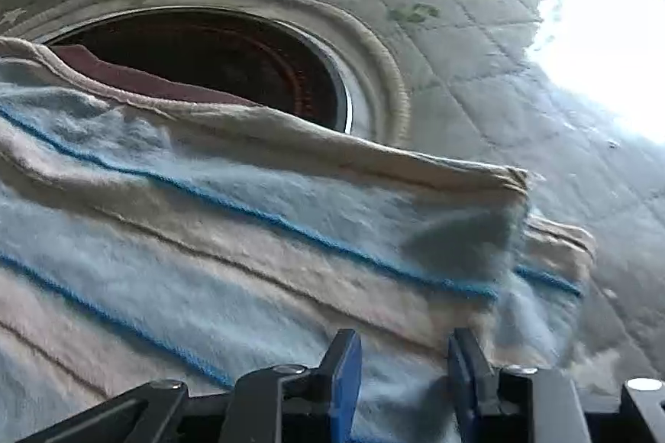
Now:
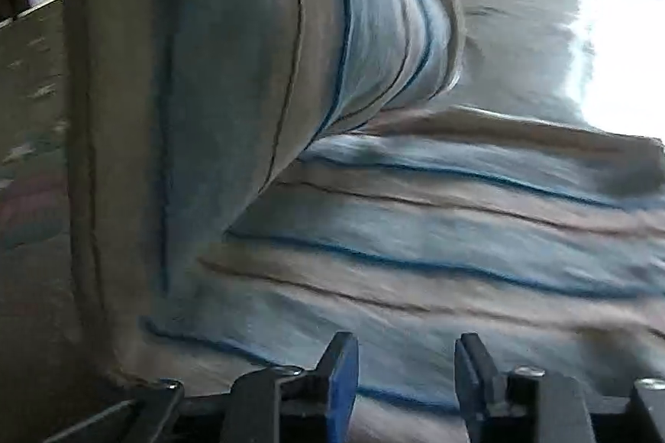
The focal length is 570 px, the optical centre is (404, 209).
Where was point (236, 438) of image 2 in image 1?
on the gripper
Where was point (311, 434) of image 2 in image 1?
on the gripper
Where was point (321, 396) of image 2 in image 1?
on the gripper
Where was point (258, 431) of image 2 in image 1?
on the gripper
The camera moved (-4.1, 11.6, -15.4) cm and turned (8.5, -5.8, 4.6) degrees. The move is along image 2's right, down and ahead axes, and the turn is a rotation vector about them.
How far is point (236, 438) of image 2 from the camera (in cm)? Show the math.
Match in image 1: it moves with the camera, so can't triangulate
Depth by eye ≈ 7.1 cm
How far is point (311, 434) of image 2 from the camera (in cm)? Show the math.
Match in image 1: it moves with the camera, so can't triangulate
Depth by eye ≈ 8.8 cm
